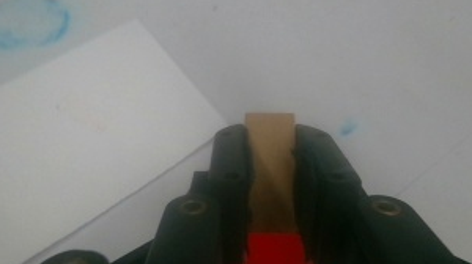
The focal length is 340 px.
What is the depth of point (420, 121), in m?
0.208
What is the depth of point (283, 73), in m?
0.214
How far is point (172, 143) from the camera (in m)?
0.188
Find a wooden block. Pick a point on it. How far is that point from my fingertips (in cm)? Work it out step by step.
Where the fingertips would meet: at (268, 164), depth ≈ 11.2 cm
Wooden block: at (271, 126), depth ≈ 9.8 cm
Ahead = object depth − fingertip depth = 9.8 − 11.2 = -1.4 cm
Right of the fingertips ≈ 0.0 cm
Down from the fingertips ≈ -1.2 cm
Distance = √(ahead² + right² + down²) = √((-1.4)² + 0.0² + (-1.2)²) = 1.8 cm
